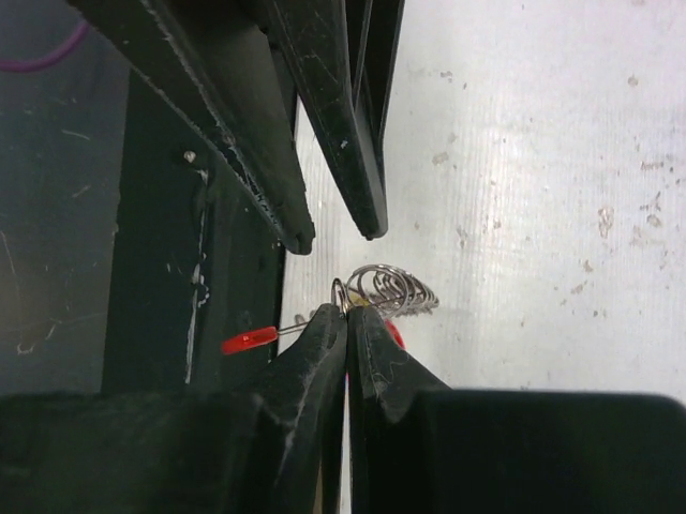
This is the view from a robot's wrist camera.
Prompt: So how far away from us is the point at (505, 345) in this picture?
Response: around 32.5 centimeters

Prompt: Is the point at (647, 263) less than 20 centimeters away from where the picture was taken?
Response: no

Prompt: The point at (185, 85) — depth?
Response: around 10.7 centimeters

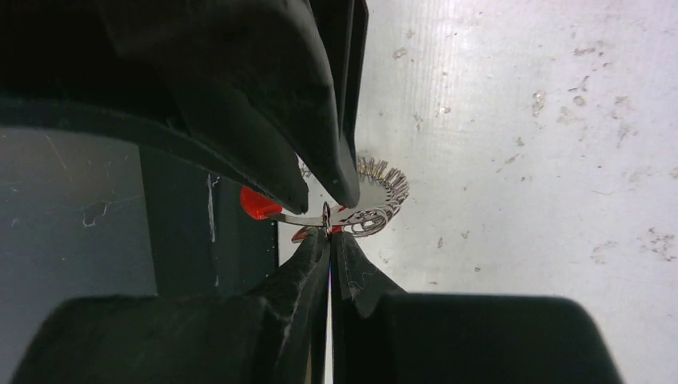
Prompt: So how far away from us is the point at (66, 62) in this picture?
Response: around 6.2 centimeters

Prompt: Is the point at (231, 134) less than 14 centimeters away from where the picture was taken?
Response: yes

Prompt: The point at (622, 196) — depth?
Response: around 30.0 centimeters

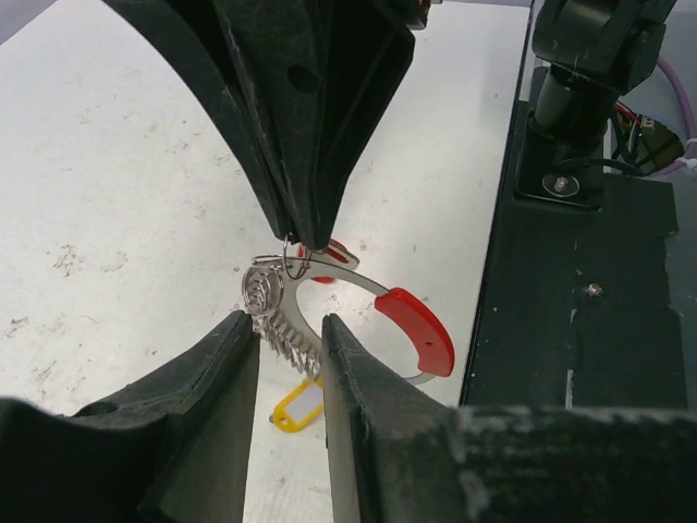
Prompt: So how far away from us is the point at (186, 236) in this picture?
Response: around 41.4 centimeters

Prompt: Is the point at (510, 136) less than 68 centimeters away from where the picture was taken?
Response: yes

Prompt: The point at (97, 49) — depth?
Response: around 61.3 centimeters

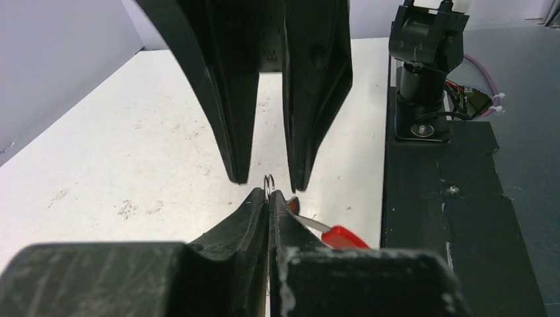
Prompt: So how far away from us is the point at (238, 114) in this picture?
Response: around 16.6 centimeters

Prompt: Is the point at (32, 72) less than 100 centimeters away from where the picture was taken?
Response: yes

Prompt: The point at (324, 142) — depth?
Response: around 43.9 centimeters

